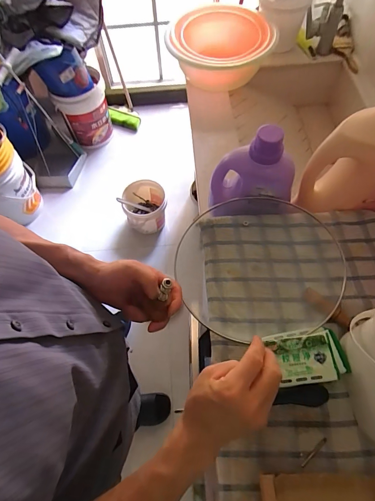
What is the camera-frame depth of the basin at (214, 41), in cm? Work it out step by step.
Edge pixels: (164, 42), (276, 42)
Real span across the line of sight ~ 35.2 cm
Span in pixels = 276 - 164 = 112 px
Focal length ~ 310 px
Distance = focal length * real span / span in pixels = 310 * 35.2 / 112 = 97.4 cm
